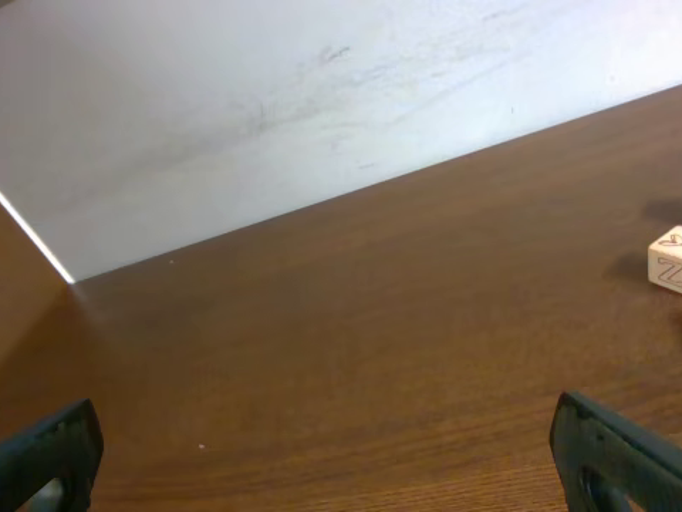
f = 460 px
Query: ok so the spot at (x=372, y=248) and the spot at (x=621, y=101), which one is further away from the camera in this shot
Return JSON.
Result: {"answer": "spot at (x=621, y=101)"}
Query: ok so the spot at (x=586, y=421) and the spot at (x=459, y=96), which one is further away from the camera in this shot
Return JSON.
Result: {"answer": "spot at (x=459, y=96)"}
Query: Quick one: depth of the spot at (x=361, y=144)? Answer in inches. Round it. Return JSON.
Result: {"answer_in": 24}
Query: Looking at this photo, what's the depth of the spot at (x=542, y=37)? Answer in inches. Round it. Return JSON.
Result: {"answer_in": 21}
Query: How far does the camera sit from the spot at (x=27, y=93)? Answer in inches. Round it. Return JSON.
Result: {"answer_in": 23}
